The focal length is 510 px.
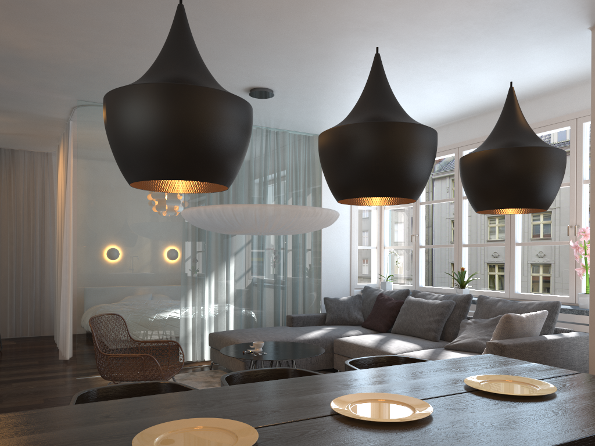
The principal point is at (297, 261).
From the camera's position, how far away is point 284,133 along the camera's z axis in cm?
625

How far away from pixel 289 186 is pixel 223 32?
2.82 meters

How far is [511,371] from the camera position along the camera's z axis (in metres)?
2.45

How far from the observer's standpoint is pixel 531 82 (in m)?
4.55

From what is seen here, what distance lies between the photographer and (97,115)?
5217mm

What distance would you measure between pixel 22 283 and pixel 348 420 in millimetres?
7216

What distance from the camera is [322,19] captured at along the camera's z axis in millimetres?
3381

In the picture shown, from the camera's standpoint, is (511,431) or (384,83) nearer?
(511,431)

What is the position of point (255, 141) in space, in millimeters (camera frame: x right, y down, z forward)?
(-497, -1420, 6066)

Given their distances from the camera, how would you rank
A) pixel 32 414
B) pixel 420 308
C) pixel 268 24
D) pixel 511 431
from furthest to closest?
pixel 420 308 > pixel 268 24 > pixel 32 414 > pixel 511 431

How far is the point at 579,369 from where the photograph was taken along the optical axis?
3.83 metres

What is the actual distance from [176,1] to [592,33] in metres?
2.76

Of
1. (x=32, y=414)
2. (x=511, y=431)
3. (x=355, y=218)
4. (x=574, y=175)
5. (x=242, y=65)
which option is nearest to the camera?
(x=511, y=431)

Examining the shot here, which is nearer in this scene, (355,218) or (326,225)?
(326,225)

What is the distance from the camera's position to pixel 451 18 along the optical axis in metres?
3.36

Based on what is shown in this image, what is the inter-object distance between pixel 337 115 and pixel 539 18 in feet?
8.35

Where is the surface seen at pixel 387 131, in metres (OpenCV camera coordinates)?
(0.28, -0.40, 1.59)

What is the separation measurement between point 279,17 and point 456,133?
10.2 ft

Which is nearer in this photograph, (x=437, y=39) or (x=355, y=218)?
(x=437, y=39)

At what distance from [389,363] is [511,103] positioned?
4.87 feet

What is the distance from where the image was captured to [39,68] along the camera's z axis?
4.28 m

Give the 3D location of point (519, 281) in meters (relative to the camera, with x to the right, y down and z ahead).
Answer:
(15.17, 1.35, 35.16)

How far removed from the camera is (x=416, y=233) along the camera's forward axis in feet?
20.9
